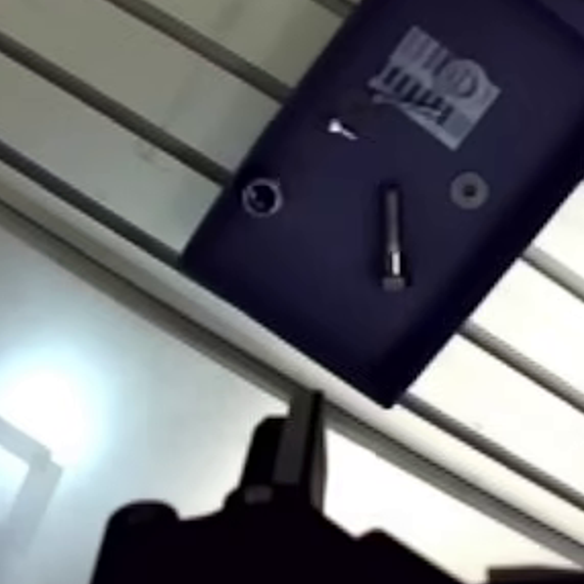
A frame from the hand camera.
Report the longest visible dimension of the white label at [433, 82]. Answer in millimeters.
I'd put the white label at [433, 82] at 51 millimeters.
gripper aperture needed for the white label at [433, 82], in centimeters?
Maybe 3.6 centimeters.
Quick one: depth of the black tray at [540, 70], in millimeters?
The black tray at [540, 70] sits about 347 millimeters away.
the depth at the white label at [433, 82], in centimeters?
The depth is 34.8 centimeters.
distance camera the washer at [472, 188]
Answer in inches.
I'd estimate 14.5 inches.
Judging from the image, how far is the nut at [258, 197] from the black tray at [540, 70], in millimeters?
The distance is about 145 millimeters.
